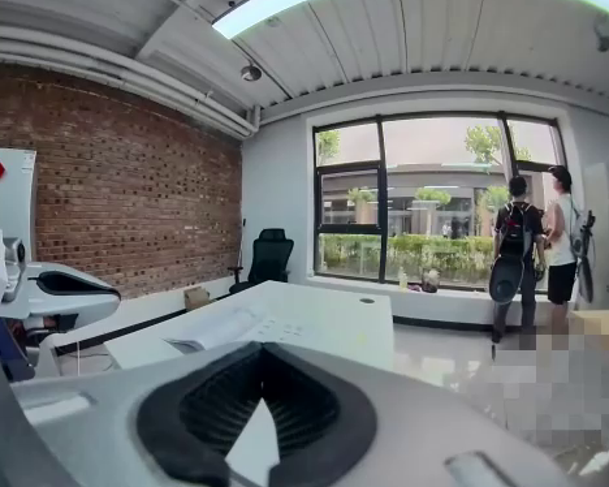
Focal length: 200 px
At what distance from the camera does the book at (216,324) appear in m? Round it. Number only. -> 0.5
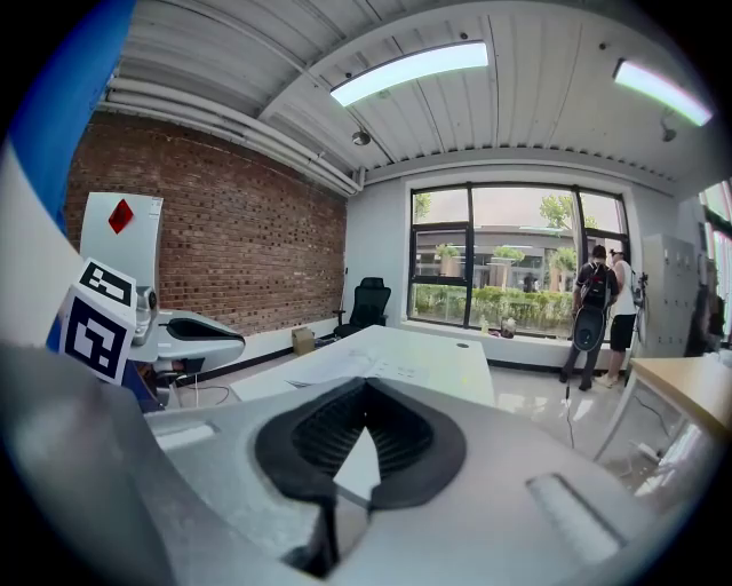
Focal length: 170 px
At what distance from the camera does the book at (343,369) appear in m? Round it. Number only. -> 0.5
